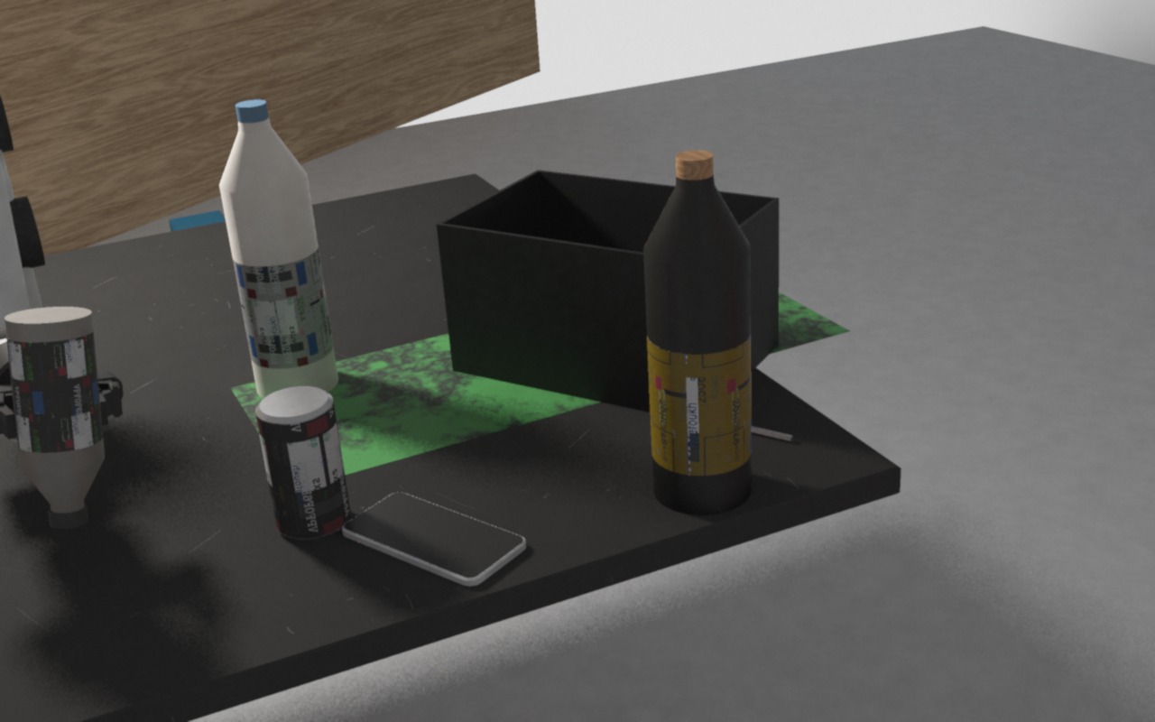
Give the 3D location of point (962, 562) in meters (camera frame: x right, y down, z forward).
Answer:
(0.764, 0.400, 2.635)

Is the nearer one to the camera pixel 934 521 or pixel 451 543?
pixel 451 543

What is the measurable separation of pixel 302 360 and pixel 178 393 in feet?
0.529

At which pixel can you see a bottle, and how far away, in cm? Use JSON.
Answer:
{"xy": [698, 347], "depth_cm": 109.0}

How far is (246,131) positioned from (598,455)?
0.473 metres

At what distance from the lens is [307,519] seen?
1146mm

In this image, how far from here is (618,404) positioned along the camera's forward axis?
1.356 metres

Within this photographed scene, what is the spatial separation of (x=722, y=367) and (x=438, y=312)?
0.589 m

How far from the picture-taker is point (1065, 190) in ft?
15.140

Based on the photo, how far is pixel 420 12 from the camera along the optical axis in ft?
19.438

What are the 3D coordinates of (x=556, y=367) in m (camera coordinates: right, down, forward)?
(-0.022, 0.007, 1.378)

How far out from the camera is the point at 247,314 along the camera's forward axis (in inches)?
54.37

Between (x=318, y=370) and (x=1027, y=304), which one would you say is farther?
(x=1027, y=304)

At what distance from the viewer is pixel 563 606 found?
8.480 ft

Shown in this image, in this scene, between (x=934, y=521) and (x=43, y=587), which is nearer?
(x=43, y=587)

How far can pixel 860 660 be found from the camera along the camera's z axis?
2.381 m

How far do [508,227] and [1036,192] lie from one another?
3.567m

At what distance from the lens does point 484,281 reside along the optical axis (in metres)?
1.382
